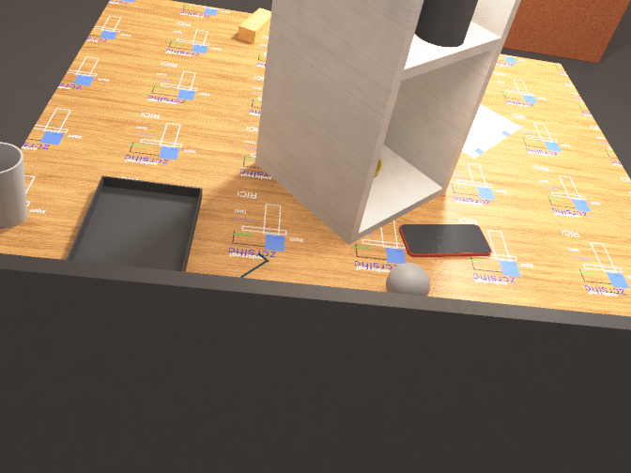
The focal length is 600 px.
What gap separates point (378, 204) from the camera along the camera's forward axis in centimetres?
106.4

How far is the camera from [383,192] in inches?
42.89

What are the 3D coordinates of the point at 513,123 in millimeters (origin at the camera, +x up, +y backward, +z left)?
(261, -1379, -456)

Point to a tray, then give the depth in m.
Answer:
(138, 224), 0.957 m

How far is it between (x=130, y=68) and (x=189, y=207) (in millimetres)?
454

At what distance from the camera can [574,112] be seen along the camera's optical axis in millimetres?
1468

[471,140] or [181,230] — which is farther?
[471,140]

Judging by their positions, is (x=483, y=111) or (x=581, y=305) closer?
(x=581, y=305)

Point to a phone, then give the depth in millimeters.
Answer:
(444, 240), 1034 millimeters

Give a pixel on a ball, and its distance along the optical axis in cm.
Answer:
[407, 280], 87.8 cm

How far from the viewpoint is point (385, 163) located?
115.5 cm

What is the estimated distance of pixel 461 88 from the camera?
3.318ft

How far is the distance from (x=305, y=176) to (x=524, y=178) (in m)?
0.490

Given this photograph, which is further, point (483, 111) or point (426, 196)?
point (483, 111)

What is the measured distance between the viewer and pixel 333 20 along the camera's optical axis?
2.729 feet

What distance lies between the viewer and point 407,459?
0.882 meters

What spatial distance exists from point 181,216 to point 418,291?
0.398 metres

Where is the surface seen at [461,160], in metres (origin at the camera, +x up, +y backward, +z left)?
(0.156, -1.234, -0.301)

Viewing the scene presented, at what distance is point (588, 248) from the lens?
1.094 m

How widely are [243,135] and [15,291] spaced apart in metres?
0.631
